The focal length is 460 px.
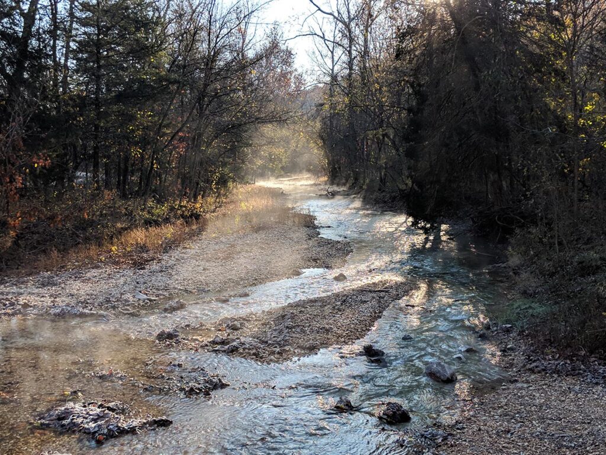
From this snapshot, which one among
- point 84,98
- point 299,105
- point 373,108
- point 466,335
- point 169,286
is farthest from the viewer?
point 299,105

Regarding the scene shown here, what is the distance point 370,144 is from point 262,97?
15.9m

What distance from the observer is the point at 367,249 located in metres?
15.7

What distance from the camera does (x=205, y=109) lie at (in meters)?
19.0

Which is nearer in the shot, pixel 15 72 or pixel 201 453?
pixel 201 453

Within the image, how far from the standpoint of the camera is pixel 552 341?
6.88 metres

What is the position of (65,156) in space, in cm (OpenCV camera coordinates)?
(-779, -233, 1493)

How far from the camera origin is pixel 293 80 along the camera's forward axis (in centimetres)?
2844

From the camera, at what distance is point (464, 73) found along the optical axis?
13367mm

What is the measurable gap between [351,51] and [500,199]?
16.0m

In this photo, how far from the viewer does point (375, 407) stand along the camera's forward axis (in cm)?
534

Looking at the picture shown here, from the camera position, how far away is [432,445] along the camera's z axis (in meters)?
4.50

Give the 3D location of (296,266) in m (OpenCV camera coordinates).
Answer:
(-0.19, 1.11, 12.93)

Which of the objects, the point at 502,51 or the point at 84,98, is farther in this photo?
the point at 84,98

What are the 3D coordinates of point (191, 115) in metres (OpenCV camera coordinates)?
(-4.66, -4.70, 19.03)

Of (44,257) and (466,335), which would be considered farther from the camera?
(44,257)

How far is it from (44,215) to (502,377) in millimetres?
11943

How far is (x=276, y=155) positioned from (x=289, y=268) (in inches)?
591

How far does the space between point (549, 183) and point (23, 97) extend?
13.6 metres

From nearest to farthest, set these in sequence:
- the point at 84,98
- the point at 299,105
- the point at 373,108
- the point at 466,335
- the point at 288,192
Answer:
the point at 466,335 → the point at 84,98 → the point at 373,108 → the point at 299,105 → the point at 288,192

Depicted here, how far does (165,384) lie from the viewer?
574 centimetres

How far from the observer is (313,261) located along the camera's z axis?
13.6 meters

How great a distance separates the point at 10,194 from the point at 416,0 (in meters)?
12.6
